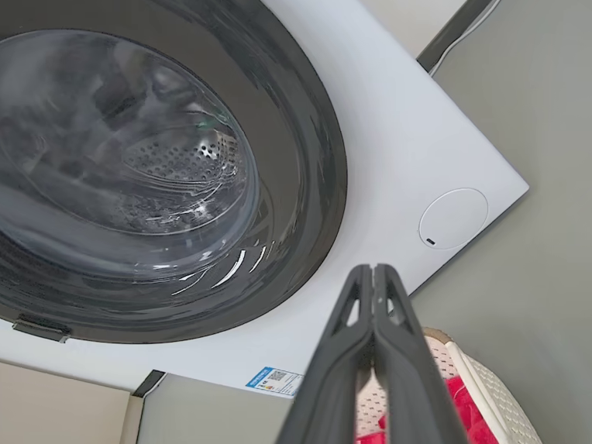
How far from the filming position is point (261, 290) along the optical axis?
1.669 feet

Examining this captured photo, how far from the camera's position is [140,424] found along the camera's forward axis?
4.759 ft

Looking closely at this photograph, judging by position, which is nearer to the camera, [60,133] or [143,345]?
[60,133]

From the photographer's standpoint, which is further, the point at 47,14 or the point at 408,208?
the point at 408,208

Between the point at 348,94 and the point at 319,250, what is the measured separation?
0.627 feet

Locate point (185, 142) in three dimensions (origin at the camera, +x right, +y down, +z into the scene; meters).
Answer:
(-0.121, -0.089, 0.457)

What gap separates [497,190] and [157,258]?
45.5 cm

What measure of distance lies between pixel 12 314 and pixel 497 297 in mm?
613

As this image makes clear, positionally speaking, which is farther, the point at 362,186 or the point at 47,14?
the point at 362,186

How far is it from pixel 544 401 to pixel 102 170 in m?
0.556

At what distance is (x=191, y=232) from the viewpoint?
517 millimetres

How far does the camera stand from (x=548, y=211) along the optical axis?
465 millimetres

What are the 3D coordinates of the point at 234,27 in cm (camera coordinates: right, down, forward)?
(-5.0, -16.2, 33.5)

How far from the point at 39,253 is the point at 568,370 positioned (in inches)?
24.59

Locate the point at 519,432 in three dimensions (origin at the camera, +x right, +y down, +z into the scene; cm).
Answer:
(19.8, 19.0, 29.8)

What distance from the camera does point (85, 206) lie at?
498mm

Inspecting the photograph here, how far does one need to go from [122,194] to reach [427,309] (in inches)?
17.84

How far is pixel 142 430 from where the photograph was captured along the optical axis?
1.401 meters

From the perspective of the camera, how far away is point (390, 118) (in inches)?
16.15

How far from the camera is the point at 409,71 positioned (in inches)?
14.99

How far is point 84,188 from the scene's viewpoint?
0.484 metres
